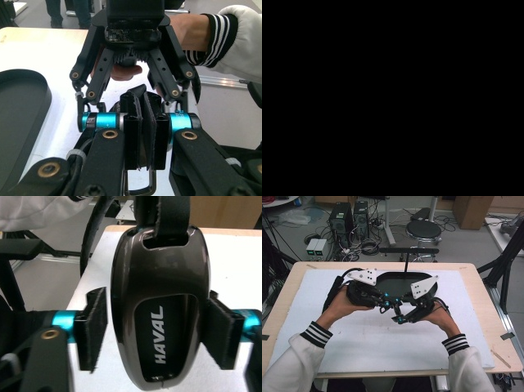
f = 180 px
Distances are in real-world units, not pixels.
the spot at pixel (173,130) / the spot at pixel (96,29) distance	4.8 inches
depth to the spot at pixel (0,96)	14.2 inches
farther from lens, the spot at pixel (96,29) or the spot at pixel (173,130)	The spot at pixel (96,29)
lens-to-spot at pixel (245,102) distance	49.5 inches
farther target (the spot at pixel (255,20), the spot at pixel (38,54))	The spot at pixel (38,54)
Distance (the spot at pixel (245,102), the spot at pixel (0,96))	54.7 inches
